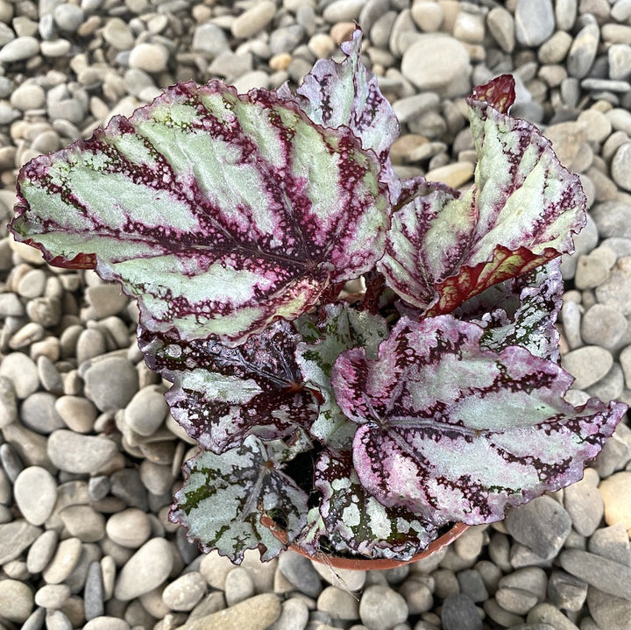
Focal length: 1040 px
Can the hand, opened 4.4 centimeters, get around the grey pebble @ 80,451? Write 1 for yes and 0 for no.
1
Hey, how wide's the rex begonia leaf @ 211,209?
10.7 centimeters
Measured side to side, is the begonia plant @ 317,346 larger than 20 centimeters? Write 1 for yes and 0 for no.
1
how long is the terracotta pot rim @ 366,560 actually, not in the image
10.5 centimeters
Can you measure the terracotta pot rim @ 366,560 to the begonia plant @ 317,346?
15.9 centimeters
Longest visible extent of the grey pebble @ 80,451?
4.8 centimeters
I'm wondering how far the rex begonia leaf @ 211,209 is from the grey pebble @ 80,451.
35.2 centimeters
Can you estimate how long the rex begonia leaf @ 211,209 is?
15.5 centimeters
